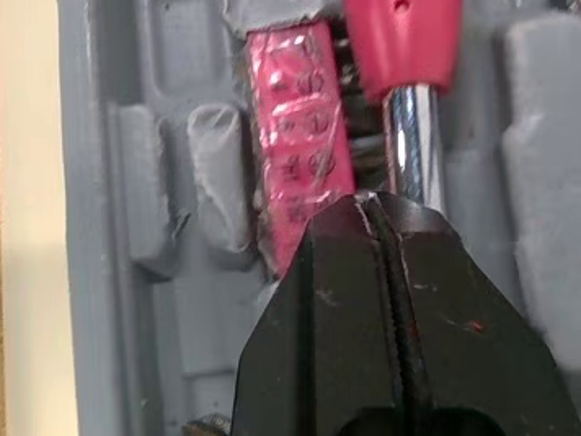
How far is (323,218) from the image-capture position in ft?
0.30

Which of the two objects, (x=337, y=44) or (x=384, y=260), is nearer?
(x=384, y=260)

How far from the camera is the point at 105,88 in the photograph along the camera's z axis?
5.01 inches

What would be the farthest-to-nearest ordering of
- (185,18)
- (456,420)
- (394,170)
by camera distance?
(185,18), (394,170), (456,420)

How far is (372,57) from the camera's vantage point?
4.35 inches

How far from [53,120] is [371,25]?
0.07 m

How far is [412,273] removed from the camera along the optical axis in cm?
7.0

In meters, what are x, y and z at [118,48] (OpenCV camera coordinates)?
(-0.035, -0.035, 0.131)

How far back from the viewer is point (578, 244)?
0.11 m

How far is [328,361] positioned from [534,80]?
0.251ft

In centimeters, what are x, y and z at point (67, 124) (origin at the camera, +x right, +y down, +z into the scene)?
(-4.4, -1.8, 12.6)

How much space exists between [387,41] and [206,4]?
44 millimetres

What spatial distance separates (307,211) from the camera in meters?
0.12

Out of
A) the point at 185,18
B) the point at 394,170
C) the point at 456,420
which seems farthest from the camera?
the point at 185,18

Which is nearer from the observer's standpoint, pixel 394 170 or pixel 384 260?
pixel 384 260

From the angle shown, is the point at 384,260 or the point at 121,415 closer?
the point at 384,260

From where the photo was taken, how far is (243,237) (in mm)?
119

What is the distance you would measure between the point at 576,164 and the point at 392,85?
35 millimetres

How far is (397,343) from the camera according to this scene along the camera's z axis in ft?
0.21

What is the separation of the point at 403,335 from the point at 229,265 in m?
0.06

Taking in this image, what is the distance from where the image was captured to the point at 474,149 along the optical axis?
0.12 metres

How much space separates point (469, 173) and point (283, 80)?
0.127 ft

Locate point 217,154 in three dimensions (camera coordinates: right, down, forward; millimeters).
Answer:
(-14, -12, 122)
